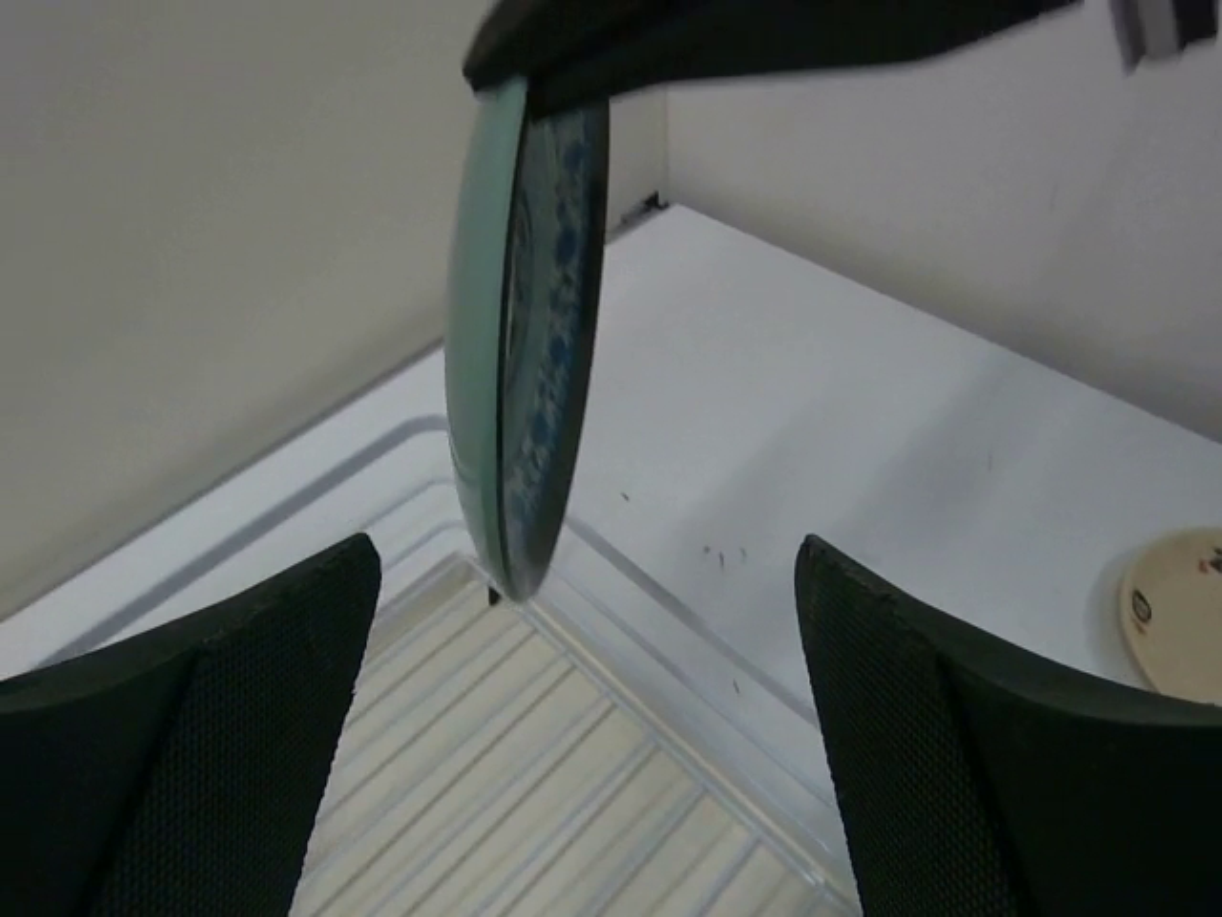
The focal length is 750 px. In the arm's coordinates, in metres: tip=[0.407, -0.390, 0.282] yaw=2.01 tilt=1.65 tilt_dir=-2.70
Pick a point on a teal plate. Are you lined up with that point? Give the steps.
Teal plate: at (489, 323)
Going straight down, the gripper lands at: (621, 890)
Offset right in the image ≈ -0.013 m
Offset up in the image ≈ 0.016 m
Image right, in the arm's axes = (cos(yaw), sin(yaw)) = (cos(2.01), sin(2.01)) = (-0.425, 0.905)
Image up, in the arm's axes = (-sin(yaw), cos(yaw)) = (-0.905, -0.425)
Move = offset right × image right + offset up × image up = -0.013 × (-0.425, 0.905) + 0.016 × (-0.905, -0.425) = (-0.009, -0.019) m
Target = tip + move = (0.407, -0.390) + (-0.009, -0.019) = (0.398, -0.409) m
Length of the move = √((-0.009)² + (-0.019)²) = 0.021 m
Lined up (within 0.02 m)? 0.021 ≥ 0.02, so no
